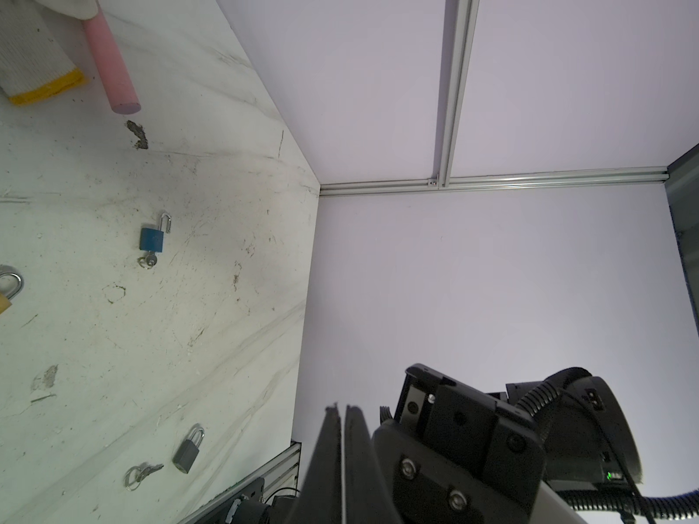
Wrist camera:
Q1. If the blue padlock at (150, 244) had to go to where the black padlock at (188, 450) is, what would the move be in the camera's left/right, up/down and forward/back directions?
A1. right 1.3 cm; down 26.5 cm; forward 6.1 cm

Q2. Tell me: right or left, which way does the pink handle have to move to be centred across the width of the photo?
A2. right

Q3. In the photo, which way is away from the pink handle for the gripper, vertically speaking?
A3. down

